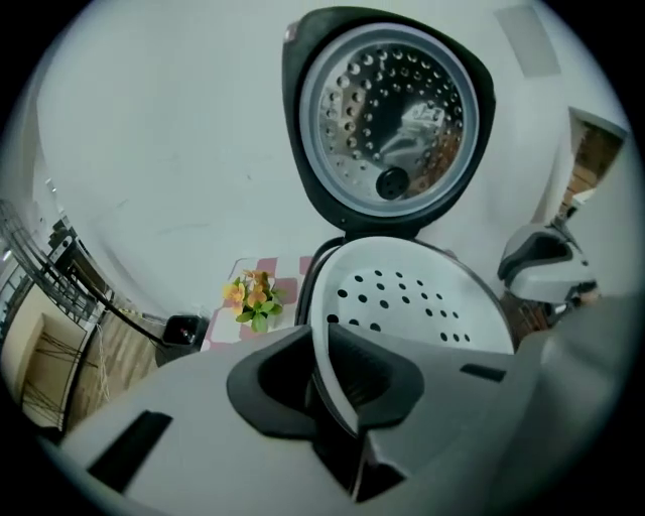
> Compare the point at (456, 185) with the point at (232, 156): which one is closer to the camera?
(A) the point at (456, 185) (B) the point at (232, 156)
A
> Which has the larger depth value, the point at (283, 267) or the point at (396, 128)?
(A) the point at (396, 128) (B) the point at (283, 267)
B
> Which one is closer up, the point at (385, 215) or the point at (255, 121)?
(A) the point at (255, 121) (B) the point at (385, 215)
B
